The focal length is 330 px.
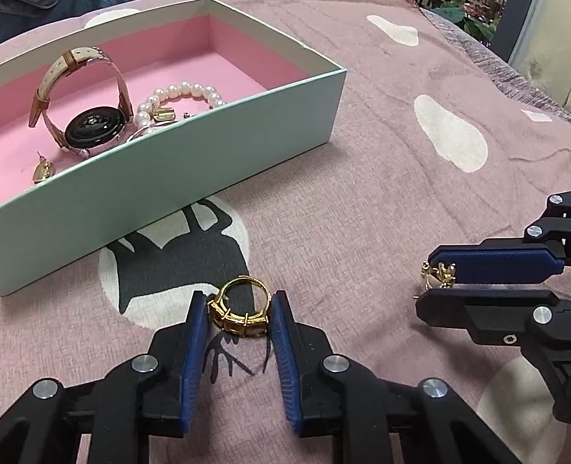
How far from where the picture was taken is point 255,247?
0.142 metres

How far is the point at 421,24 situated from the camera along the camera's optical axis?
366mm

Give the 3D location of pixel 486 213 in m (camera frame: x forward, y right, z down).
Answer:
(0.170, 0.119, -0.009)

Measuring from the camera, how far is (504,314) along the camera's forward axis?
0.092 meters

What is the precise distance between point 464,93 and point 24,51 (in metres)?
0.441

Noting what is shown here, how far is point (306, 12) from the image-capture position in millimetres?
308

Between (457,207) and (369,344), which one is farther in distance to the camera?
(457,207)

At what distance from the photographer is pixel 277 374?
0.112 m

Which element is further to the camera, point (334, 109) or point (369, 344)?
point (334, 109)

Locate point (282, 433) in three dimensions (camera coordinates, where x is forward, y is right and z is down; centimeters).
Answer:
(9.9, 0.1, 6.9)

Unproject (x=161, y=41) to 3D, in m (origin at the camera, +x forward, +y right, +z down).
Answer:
(0.211, -0.090, -0.146)

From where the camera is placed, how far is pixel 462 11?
63.63 inches

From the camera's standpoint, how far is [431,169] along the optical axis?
18.4cm

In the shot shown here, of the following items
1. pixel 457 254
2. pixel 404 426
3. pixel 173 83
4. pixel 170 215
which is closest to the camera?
pixel 404 426

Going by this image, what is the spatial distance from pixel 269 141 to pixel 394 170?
7.6 cm

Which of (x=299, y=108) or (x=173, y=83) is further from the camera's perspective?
(x=173, y=83)

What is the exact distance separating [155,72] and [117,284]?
17.0 cm

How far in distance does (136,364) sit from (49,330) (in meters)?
0.064

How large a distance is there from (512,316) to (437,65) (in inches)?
11.02

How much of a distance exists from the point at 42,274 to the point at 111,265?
0.033 m

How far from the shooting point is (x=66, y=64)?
0.122 metres

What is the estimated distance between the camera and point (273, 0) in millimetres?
316

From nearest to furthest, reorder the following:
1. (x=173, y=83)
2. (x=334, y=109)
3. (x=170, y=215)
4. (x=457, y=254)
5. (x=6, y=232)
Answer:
1. (x=6, y=232)
2. (x=457, y=254)
3. (x=170, y=215)
4. (x=334, y=109)
5. (x=173, y=83)
